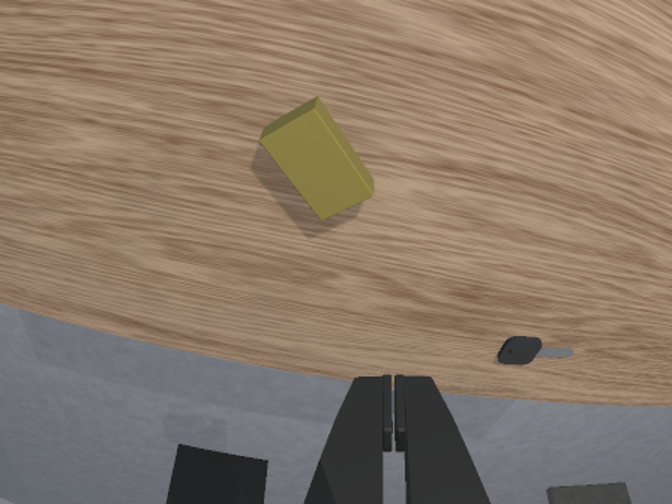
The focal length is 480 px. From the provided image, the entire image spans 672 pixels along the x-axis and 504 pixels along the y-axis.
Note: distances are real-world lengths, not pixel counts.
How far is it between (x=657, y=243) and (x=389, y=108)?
16.5 centimetres

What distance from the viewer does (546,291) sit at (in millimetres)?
241

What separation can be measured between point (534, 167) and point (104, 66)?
188 millimetres

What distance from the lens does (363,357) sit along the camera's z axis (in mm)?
283

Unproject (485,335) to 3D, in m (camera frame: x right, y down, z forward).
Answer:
(0.087, 0.049, 0.266)

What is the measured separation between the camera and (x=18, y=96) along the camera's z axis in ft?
0.584

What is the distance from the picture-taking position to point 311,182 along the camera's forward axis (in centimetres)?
18.8

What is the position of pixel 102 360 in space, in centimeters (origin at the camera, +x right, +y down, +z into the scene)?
(-86.4, 39.6, 158.1)

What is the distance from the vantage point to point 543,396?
311 mm

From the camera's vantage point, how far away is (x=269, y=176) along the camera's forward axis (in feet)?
0.666

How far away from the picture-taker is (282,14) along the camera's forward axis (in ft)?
0.516

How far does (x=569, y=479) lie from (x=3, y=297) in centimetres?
275.3

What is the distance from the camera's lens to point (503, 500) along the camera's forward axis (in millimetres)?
2376
